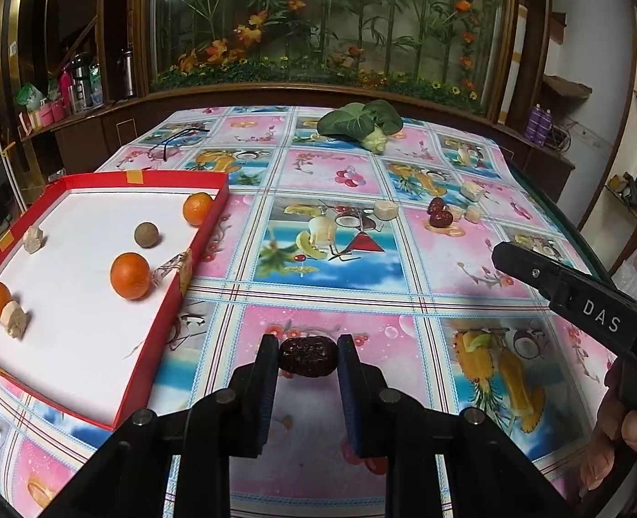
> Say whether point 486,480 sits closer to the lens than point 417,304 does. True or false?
true
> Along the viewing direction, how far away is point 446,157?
It's 0.475 meters away.
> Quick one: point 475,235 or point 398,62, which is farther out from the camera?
Point 398,62 is the more distant one.
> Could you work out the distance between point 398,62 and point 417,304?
Somewhere around 1.330 meters.
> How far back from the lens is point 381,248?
It's roughly 0.250 meters from the lens.
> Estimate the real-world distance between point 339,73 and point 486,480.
Around 1.385 meters.
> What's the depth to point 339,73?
Estimated at 1.091 meters.
